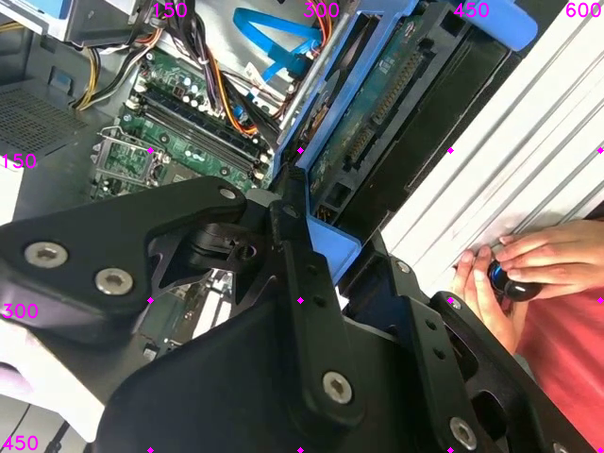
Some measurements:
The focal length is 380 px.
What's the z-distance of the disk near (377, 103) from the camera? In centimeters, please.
11.3 cm

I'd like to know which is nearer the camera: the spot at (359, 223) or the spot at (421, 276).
the spot at (359, 223)

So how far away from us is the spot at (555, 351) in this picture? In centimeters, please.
61.7 cm

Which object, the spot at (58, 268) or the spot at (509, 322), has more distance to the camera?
the spot at (509, 322)

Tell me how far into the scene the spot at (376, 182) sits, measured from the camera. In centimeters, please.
12.4 cm

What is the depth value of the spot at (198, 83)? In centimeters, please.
38.4 cm

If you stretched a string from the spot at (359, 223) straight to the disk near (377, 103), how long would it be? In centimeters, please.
4.1 cm

